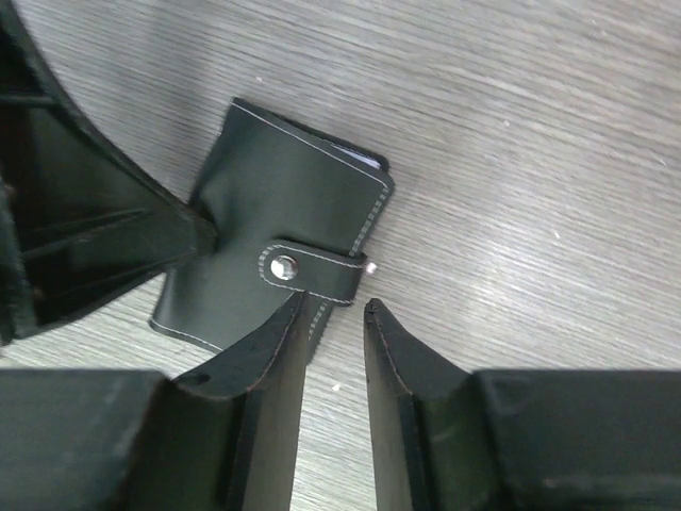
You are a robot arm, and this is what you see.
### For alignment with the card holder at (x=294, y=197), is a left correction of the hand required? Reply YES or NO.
YES.

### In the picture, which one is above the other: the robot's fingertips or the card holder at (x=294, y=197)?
The card holder at (x=294, y=197).

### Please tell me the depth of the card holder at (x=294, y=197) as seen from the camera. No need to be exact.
17cm.

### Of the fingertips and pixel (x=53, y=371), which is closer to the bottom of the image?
Pixel (x=53, y=371).

